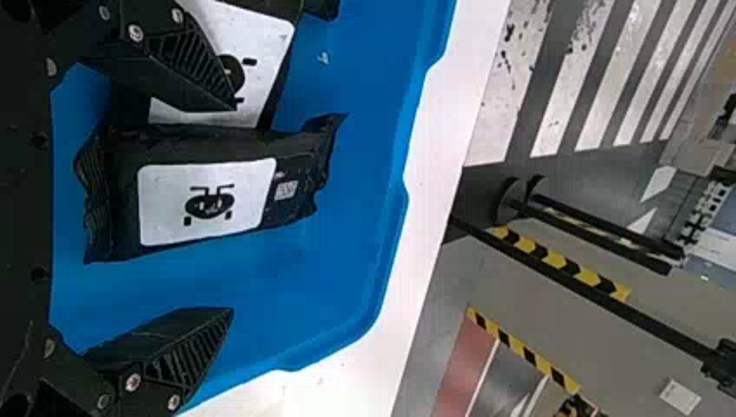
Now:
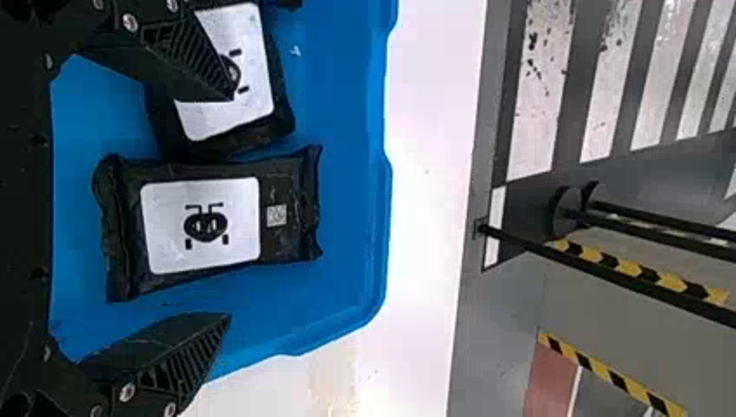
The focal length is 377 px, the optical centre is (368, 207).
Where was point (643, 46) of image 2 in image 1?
[603, 54]
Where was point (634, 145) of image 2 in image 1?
[578, 146]
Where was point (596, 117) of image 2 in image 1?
[551, 116]
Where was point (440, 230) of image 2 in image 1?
[421, 237]
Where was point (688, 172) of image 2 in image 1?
[616, 176]
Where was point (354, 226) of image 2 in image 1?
[360, 246]
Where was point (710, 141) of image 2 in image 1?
[639, 150]
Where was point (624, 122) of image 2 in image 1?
[573, 124]
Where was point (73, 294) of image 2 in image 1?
[60, 302]
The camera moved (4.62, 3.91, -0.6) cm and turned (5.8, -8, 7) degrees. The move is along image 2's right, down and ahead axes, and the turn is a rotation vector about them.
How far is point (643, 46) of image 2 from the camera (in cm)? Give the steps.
Same point in image 1: (603, 54)
Lens distortion: small
Corrected for the turn = (603, 54) rotated by (-5.8, 8, -7) degrees = (651, 52)
Shift in x = 651 - 643 = 8 px, too small to triangulate
Depth ~ 231.3 cm
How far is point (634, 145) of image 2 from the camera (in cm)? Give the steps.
Same point in image 1: (578, 146)
Lens distortion: small
Corrected for the turn = (578, 146) rotated by (-5.8, 8, -7) degrees = (641, 150)
Shift in x = 641 - 634 = 7 px, too small to triangulate
Depth ~ 265.0 cm
